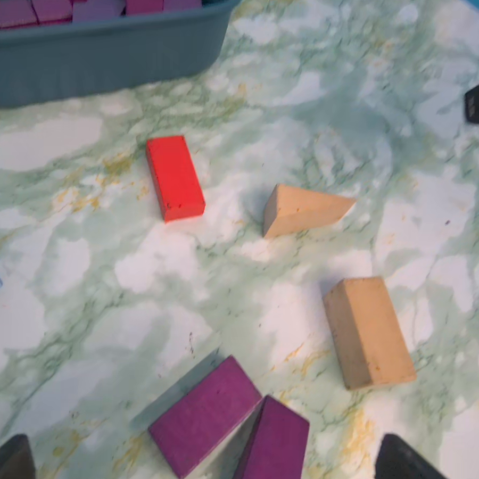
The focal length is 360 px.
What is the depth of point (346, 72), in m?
0.364
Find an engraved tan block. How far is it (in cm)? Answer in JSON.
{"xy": [373, 353], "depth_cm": 20.5}
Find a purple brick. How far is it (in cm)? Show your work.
Pixel: (213, 409)
Endpoints: (163, 455), (249, 379)
Size in the image = √((249 − 163)² + (455 − 379)²) = 115 px
Physical size ≈ 5.9 cm
Distance = focal length × physical size / size in the image = 360 × 5.9 / 115 = 18.5 cm
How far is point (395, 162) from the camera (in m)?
0.318
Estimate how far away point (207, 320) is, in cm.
22.9
